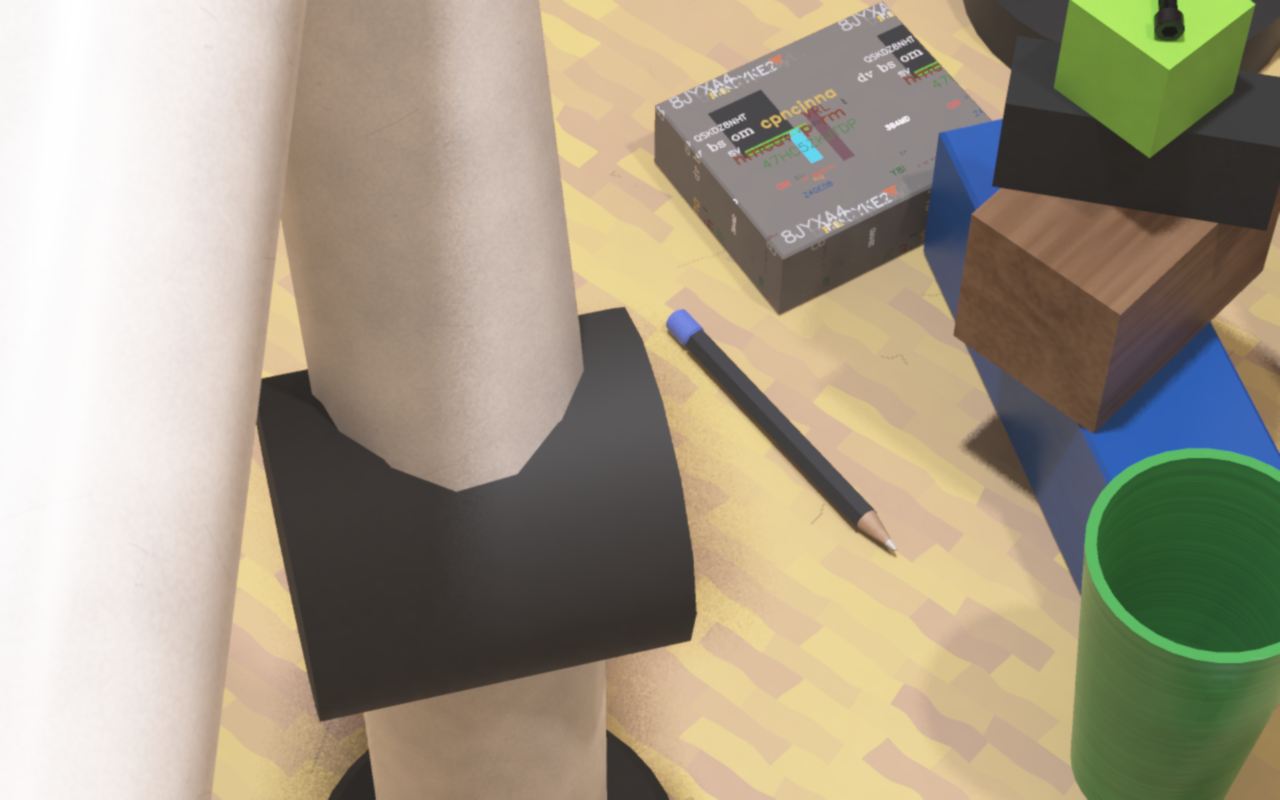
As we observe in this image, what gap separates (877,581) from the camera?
2.808 ft

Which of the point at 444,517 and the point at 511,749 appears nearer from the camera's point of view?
the point at 444,517

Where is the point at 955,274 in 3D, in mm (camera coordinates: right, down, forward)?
(99, -39, 900)

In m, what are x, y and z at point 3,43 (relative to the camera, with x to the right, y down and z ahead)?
(-0.088, -0.049, 0.397)

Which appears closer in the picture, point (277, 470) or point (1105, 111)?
point (277, 470)

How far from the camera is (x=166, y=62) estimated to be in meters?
0.400

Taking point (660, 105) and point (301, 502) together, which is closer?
point (301, 502)

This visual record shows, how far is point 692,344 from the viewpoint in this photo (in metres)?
0.900

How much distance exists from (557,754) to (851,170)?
0.980 feet

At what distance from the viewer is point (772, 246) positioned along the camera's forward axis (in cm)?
89.5

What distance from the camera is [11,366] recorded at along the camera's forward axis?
1.257 feet

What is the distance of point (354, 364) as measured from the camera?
1.918 ft

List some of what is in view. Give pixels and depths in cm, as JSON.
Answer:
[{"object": "cup", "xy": [1191, 591], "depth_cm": 79.2}, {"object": "box", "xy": [815, 153], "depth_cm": 91.7}]

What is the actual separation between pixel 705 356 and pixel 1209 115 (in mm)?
195

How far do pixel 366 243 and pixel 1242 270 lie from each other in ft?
1.151

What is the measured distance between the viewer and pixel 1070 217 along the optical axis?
790 mm

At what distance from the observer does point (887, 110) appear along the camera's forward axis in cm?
92.8

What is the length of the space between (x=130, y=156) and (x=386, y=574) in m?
0.210
